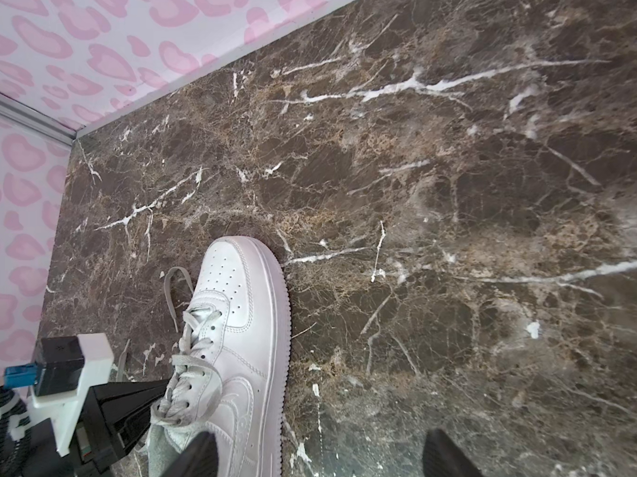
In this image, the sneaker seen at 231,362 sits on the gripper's left.
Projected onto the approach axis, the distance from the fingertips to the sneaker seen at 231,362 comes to 0.158 m.
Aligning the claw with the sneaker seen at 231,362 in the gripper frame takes 0.076 m left and 0.112 m down.
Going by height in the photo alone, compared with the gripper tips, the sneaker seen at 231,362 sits higher.
